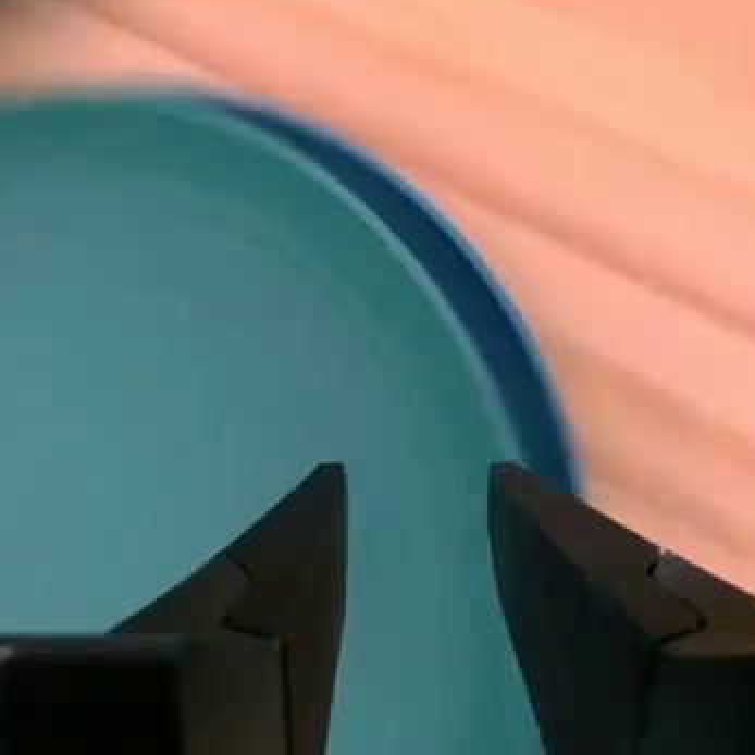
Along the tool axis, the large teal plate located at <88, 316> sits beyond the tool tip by 11 cm.
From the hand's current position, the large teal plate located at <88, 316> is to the left.
